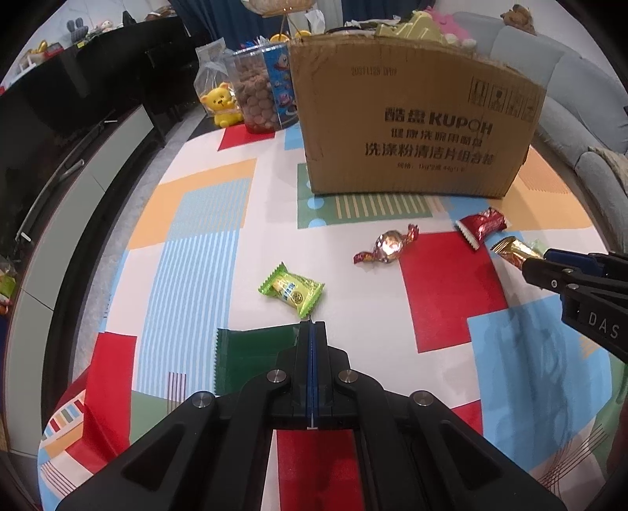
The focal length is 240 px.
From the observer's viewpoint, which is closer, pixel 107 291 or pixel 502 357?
pixel 502 357

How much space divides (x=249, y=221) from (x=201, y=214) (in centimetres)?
7.0

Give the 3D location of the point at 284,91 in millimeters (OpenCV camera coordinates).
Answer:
(-39, -258, 285)

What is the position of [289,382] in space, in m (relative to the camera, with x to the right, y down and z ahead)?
(-0.008, 0.041, 0.080)

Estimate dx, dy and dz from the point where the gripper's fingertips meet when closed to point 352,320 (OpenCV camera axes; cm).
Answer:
(3.1, 0.5, 4.5)

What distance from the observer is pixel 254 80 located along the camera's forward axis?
0.854ft

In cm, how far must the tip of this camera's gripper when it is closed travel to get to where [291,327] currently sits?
5.0

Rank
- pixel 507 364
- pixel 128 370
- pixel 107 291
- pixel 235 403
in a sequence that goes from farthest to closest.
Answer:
pixel 107 291
pixel 128 370
pixel 507 364
pixel 235 403

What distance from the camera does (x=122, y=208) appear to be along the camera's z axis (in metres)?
1.04

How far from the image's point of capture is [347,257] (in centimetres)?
20.3

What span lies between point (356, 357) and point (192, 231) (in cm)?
21.4

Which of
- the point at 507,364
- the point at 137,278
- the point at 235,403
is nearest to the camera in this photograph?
the point at 235,403

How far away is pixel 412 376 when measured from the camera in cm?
14.7

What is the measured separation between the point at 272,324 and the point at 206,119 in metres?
0.49

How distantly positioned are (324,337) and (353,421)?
45 millimetres

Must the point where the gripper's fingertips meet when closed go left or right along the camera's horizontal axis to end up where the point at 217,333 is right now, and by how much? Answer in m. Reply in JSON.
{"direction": "left", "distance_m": 0.077}

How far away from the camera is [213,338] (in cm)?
18.1

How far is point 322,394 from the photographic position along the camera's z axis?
0.08 m

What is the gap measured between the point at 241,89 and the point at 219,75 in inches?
6.45

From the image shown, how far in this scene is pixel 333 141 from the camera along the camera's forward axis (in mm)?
181

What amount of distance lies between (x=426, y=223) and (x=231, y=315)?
0.20 metres

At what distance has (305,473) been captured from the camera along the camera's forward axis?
4.76 inches

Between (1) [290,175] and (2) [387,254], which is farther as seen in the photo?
(1) [290,175]

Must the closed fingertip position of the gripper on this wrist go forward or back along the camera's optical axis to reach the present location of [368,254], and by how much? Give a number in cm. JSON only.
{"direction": "forward", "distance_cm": 6.1}

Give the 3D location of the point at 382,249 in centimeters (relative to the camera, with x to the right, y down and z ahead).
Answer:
(5.6, -1.4, 18.7)

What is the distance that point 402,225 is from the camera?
213 millimetres

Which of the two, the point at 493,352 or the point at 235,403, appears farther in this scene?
the point at 493,352
